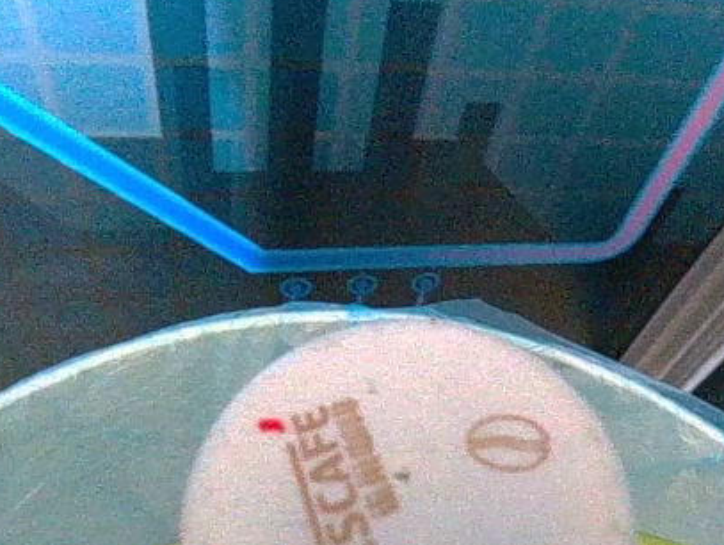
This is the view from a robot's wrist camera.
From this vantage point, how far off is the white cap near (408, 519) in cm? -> 5.3 cm
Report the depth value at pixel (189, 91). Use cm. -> 27.7 cm
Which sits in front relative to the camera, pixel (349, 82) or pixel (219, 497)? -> Pixel (219, 497)
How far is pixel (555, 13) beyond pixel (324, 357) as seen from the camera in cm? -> 20.3 cm
